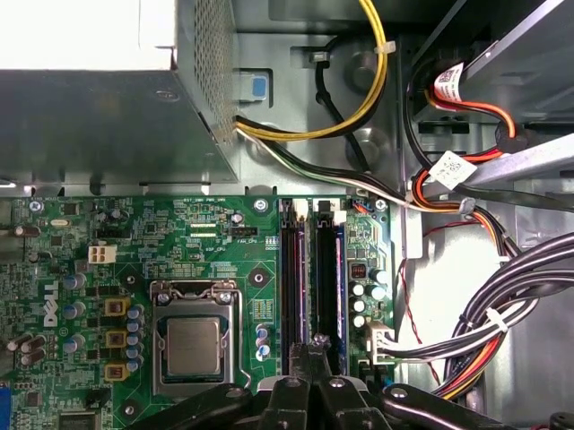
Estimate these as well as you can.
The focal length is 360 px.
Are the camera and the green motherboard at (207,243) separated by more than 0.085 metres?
yes
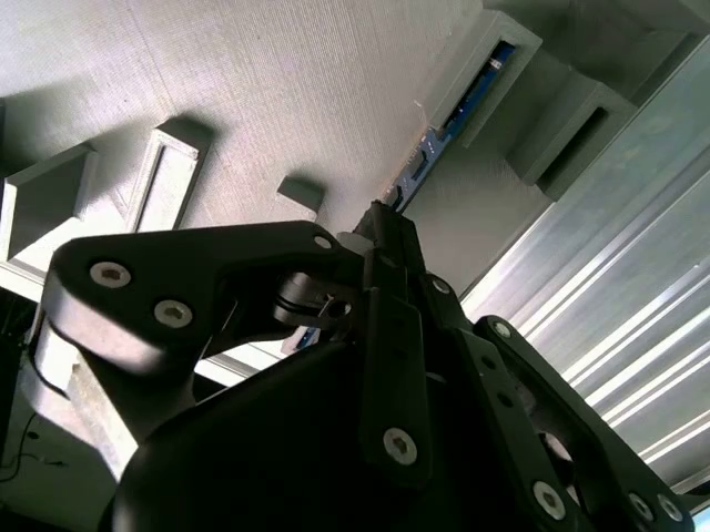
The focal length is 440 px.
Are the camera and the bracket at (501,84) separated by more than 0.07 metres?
yes
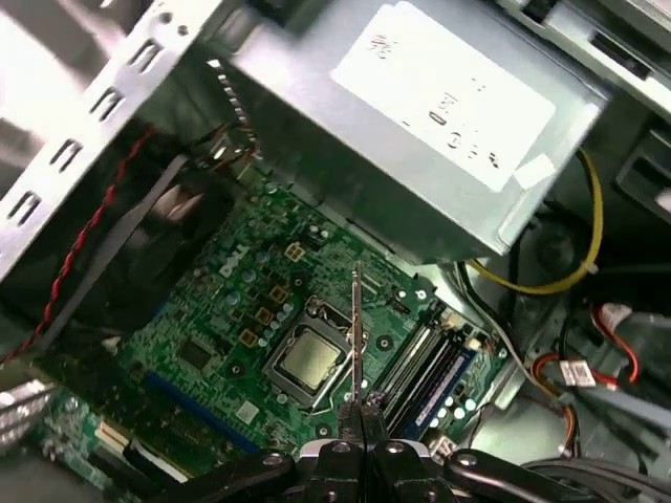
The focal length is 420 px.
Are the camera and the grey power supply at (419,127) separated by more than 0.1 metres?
yes
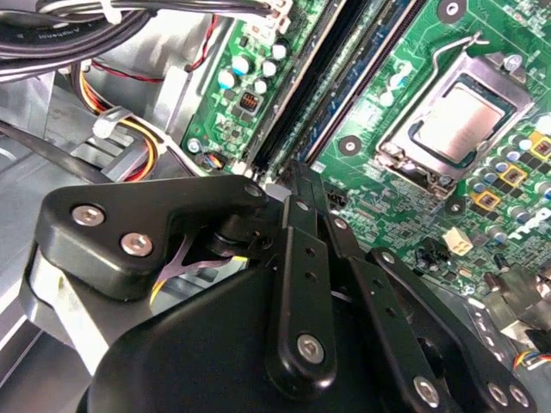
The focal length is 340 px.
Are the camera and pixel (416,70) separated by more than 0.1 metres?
yes
